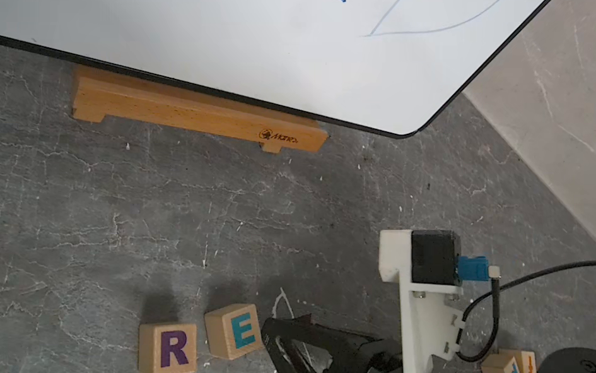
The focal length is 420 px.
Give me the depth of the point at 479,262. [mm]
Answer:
263
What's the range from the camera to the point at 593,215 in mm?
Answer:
812
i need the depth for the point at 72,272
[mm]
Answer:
261
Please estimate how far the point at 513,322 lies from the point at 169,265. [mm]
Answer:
487
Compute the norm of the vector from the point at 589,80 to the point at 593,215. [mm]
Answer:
318
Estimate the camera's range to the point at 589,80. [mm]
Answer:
593
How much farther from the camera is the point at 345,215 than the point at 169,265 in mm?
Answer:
127
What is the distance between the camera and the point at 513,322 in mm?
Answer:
591
